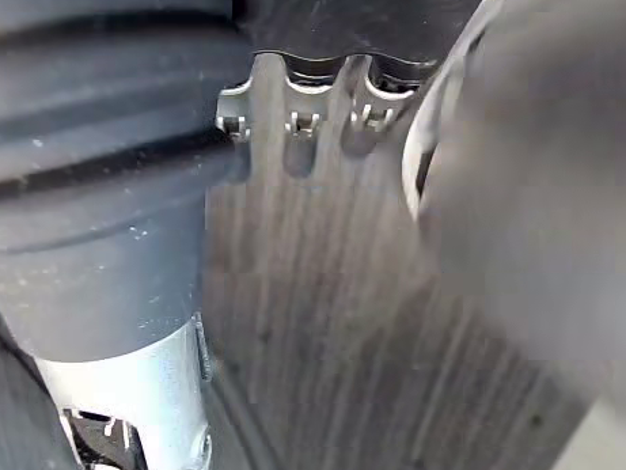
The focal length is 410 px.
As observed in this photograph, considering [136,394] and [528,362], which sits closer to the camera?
[136,394]

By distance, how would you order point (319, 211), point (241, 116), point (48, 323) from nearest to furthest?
point (48, 323), point (241, 116), point (319, 211)

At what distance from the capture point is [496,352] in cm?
71.5

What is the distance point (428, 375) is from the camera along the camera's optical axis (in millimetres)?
740

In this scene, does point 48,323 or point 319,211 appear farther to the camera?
point 319,211

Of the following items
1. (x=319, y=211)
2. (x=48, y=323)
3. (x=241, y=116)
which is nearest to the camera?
(x=48, y=323)

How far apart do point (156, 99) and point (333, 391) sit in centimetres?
78.3

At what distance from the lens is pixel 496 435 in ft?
2.539

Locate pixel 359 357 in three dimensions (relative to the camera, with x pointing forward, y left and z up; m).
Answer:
(0.737, -0.081, -0.220)

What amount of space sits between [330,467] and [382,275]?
45.0 cm

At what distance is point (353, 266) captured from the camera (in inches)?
26.64

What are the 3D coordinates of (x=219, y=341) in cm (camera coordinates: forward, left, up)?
(74.3, 17.5, -20.0)

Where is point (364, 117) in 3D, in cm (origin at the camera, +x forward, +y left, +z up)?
(17.6, -2.0, 4.7)

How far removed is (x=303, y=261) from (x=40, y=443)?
80.6 centimetres

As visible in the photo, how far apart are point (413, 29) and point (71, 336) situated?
8.9 cm

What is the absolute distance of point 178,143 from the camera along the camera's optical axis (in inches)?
2.14

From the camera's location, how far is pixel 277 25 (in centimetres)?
8.4

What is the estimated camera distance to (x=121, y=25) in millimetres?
44

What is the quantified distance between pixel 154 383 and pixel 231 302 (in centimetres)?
67.0

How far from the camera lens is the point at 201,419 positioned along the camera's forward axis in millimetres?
75

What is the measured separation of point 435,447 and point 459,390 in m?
0.142

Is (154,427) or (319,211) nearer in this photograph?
(154,427)

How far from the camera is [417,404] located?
2.501 ft
